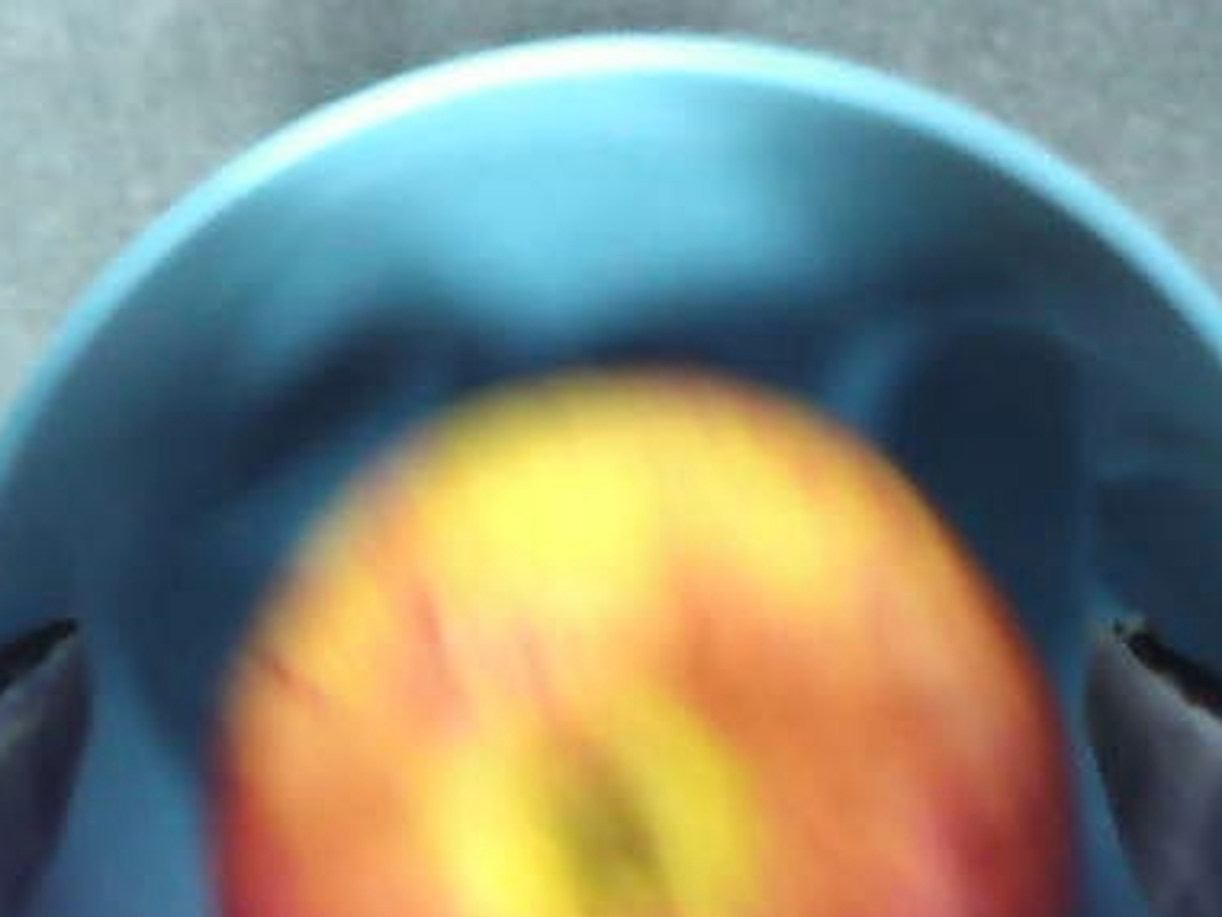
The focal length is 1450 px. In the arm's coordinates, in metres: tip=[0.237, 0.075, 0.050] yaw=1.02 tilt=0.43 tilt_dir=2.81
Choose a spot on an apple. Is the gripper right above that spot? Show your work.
Apple: pixel (641, 770)
Spot straight below the gripper: (606, 661)
Gap right in the image ≈ 0.005 m
Gap up in the image ≈ -0.004 m
Image right, in the arm's axes = (cos(yaw), sin(yaw)) = (cos(1.02), sin(1.02)) = (0.523, 0.852)
Image up, in the arm's axes = (-sin(yaw), cos(yaw)) = (-0.852, 0.523)
Move = gap right · image right + gap up · image up = 0.005 · (0.523, 0.852) + (-0.004) · (-0.852, 0.523) = (0.006, 0.002) m
New position = tip + move = (0.237, 0.075) + (0.006, 0.002) = (0.243, 0.077) m
Length of the move = √(0.006² + 0.002²) = 0.006 m
Lined up (within 0.02 m)? 0.006 < 0.02, so yes
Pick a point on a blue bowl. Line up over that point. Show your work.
Blue bowl: pixel (612, 181)
Spot straight below the gripper: (606, 661)
Gap right in the image ≈ 0.000 m
Gap up in the image ≈ 0.046 m
Image right, in the arm's axes = (cos(yaw), sin(yaw)) = (cos(1.02), sin(1.02)) = (0.523, 0.852)
Image up, in the arm's axes = (-sin(yaw), cos(yaw)) = (-0.852, 0.523)
Move = gap right · image right + gap up · image up = 0.000 · (0.523, 0.852) + 0.046 · (-0.852, 0.523) = (-0.039, 0.024) m
New position = tip + move = (0.237, 0.075) + (-0.039, 0.024) = (0.198, 0.099) m
Length of the move = √((-0.039)² + 0.024²) = 0.046 m
Lined up before moving (within 0.02 m)? 0.046 ≥ 0.02, so no
